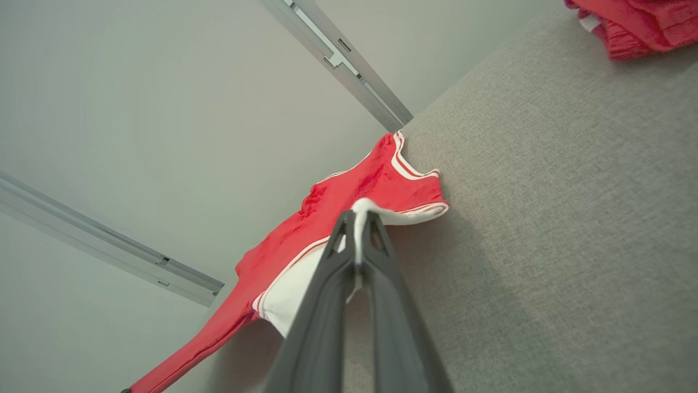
what is distance of the surface at [634, 321] to the camera
Give it in cm. Number only. 11.4
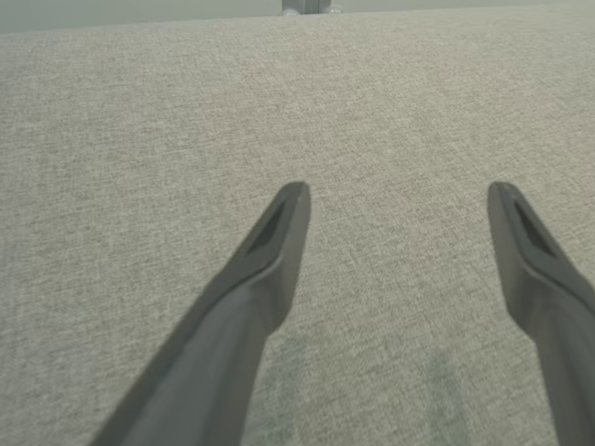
what is distance of the surface at [298, 122] to the camera
Give it in cm. Number only. 21.6
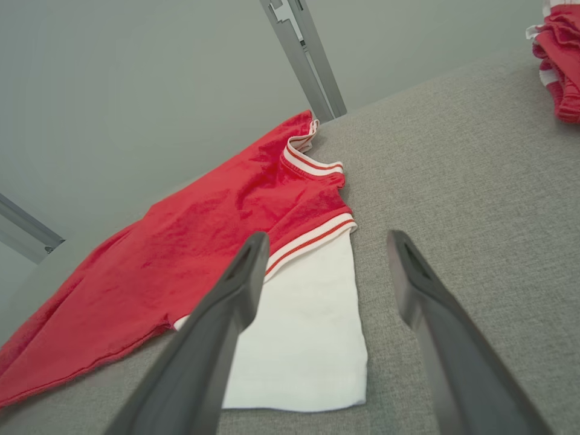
what is distance of the surface at [334, 153] to the camera
Give it in cm. Number only. 33.0
